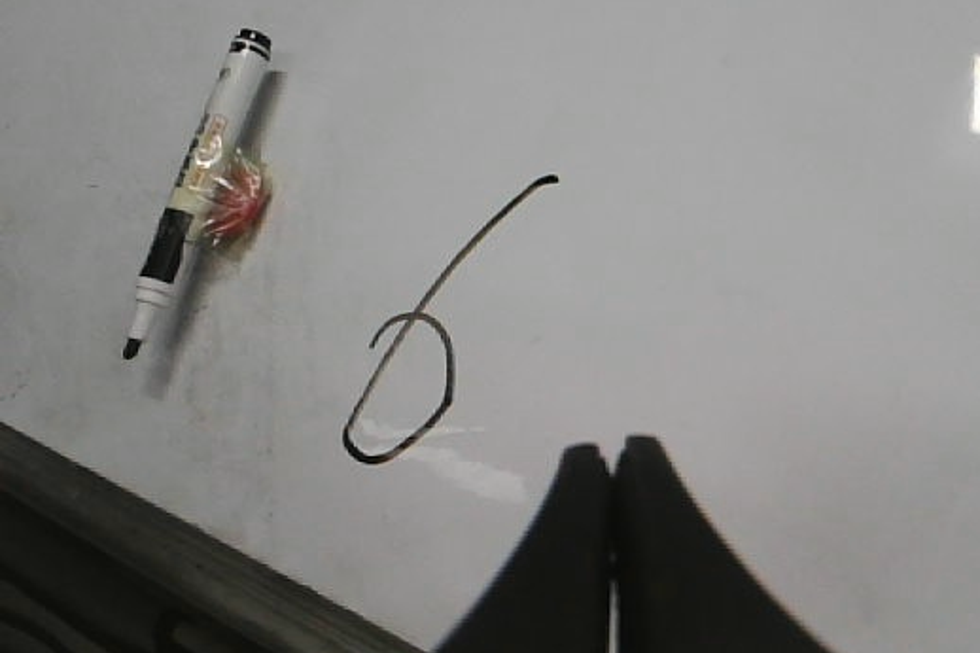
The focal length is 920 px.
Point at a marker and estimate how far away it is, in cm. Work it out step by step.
Pixel: (246, 63)
Endpoints: (126, 359), (258, 30)
Size in the image = √((258 − 126)² + (359 − 30)²) = 354 px
Physical size ≈ 14.4 cm
Distance from the camera = focal length × physical size ÷ size in the image = 920 × 14.4 ÷ 354 = 37.4 cm
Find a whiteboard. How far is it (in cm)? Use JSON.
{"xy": [910, 337], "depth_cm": 25.6}
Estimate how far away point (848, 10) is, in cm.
30.1
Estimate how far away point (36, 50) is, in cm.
51.0
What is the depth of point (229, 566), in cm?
32.7
